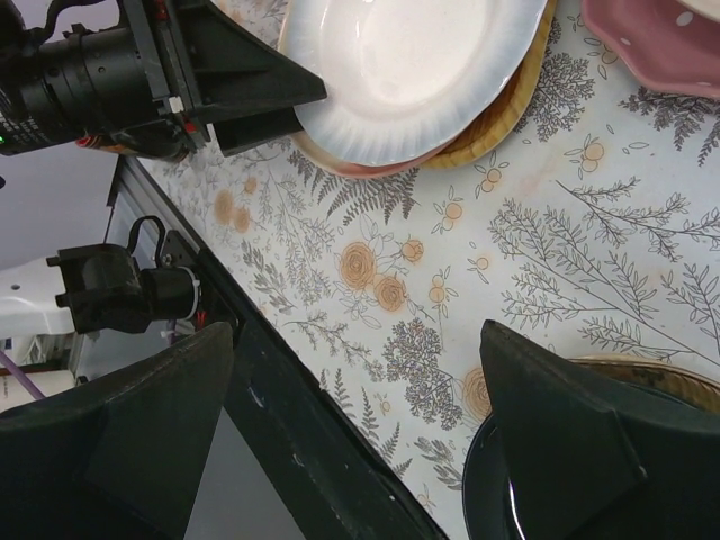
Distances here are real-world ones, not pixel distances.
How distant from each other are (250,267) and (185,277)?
3.76 inches

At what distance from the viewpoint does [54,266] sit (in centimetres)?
42.3

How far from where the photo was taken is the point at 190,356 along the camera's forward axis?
4.39 inches

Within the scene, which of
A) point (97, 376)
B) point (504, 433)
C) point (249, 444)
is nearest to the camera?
point (504, 433)

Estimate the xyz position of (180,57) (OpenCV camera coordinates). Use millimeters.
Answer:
(-100, -121, 244)

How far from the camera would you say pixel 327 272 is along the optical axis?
1.293ft

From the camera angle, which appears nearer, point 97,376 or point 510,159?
point 510,159

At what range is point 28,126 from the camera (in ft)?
0.861

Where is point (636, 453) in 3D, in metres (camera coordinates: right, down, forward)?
(0.041, 0.026, 0.065)

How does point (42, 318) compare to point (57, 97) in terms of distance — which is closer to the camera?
point (57, 97)

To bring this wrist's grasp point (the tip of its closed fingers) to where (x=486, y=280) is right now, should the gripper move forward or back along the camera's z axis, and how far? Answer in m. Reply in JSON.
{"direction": "forward", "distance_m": 0.146}

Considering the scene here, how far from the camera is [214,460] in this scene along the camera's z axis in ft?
1.727

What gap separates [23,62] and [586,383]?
0.324m

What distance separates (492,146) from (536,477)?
214mm

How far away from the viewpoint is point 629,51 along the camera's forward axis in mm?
220

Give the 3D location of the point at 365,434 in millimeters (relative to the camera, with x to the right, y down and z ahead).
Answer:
(4, 133, 366)

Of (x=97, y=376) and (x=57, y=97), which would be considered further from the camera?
(x=97, y=376)

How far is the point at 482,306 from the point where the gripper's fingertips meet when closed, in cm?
17.0

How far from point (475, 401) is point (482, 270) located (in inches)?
3.52

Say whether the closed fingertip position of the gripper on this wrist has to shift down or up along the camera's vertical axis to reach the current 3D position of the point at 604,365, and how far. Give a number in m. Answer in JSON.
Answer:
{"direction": "down", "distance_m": 0.026}

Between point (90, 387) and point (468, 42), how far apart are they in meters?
0.261

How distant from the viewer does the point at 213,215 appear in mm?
520

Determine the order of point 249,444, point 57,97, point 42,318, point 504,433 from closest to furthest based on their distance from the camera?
point 504,433
point 57,97
point 42,318
point 249,444

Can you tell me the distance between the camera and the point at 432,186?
32.2 cm

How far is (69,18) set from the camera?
54.4cm

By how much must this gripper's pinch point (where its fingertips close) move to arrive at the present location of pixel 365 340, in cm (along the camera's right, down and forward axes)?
(0.5, 3.5, 21.7)

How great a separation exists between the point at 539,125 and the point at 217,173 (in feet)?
1.205
